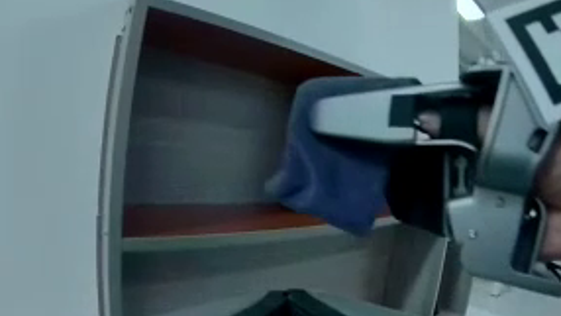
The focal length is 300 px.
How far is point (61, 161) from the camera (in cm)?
30.3
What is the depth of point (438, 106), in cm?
15.8
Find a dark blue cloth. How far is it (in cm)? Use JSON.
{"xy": [332, 181], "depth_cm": 18.9}
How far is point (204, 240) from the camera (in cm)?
27.6
